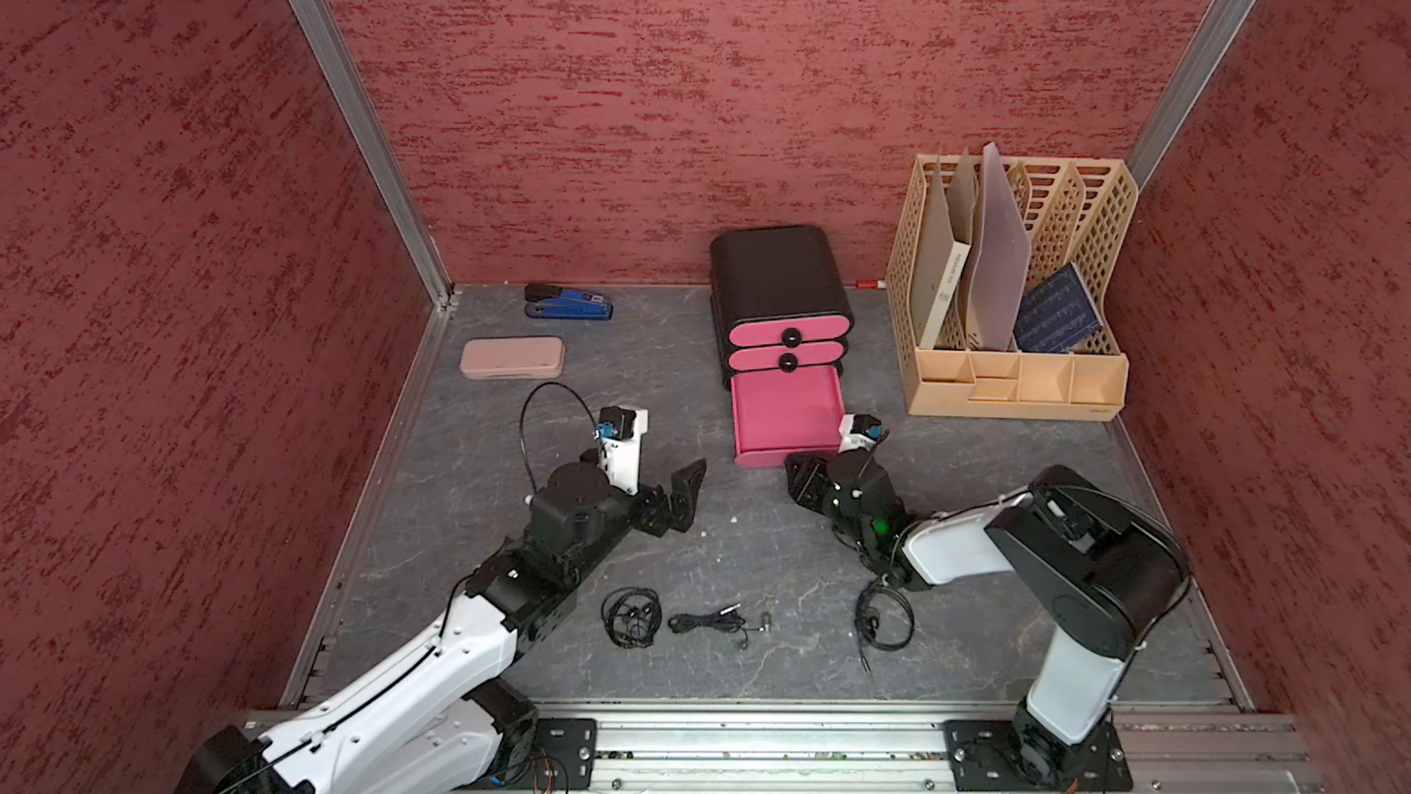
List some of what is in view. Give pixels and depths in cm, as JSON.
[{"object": "black drawer cabinet shell", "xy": [781, 271], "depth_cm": 104.8}, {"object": "pink pencil case", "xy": [480, 357], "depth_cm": 110.4}, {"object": "white booklet", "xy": [959, 255], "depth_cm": 88.0}, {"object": "beige file organizer", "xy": [998, 269], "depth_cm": 104.0}, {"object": "blue stapler", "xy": [551, 302], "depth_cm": 119.5}, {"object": "dark blue notebook", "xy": [1064, 314], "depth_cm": 103.1}]
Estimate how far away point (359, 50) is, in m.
0.922
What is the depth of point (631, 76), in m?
0.944
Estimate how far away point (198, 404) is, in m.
0.696
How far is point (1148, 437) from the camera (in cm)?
105.2
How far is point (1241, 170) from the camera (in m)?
0.866
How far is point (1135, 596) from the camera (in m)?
0.485
